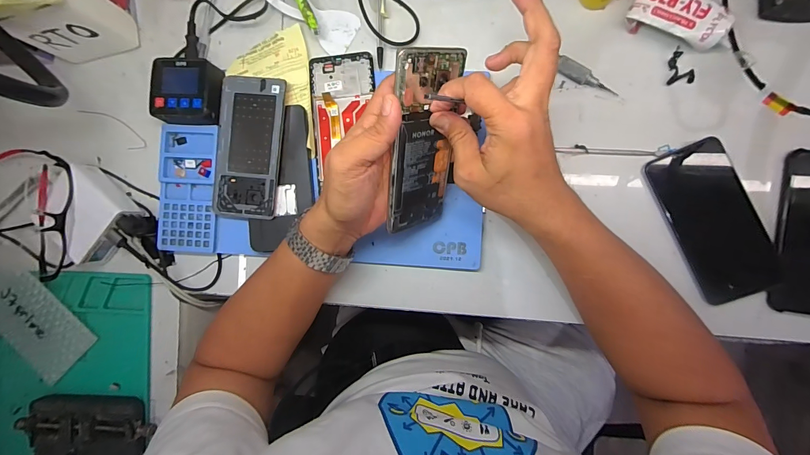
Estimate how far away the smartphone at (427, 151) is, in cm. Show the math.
Opposite edges: (431, 47), (422, 225)
Physical size across the view ≈ 16.2 cm
Size in pixels = √((431 - 422)² + (225 - 47)²) = 178 px
Focal length ≈ 340 px
Depth = focal length · physical size / size in pixels = 340 · 16.2 / 178 = 30.9 cm
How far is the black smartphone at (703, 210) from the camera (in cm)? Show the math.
Opposite edges: (677, 148), (750, 295)
Physical size across the view ≈ 17.0 cm
Size in pixels = √((750 - 677)² + (295 - 148)²) = 164 px
Depth = focal length · physical size / size in pixels = 340 · 17.0 / 164 = 35.2 cm
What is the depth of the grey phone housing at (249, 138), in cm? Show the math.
Opposite edges: (255, 77), (243, 218)
Physical size across the view ≈ 16.1 cm
Size in pixels = √((255 - 243)² + (218 - 77)²) = 142 px
Depth = focal length · physical size / size in pixels = 340 · 16.1 / 142 = 38.5 cm
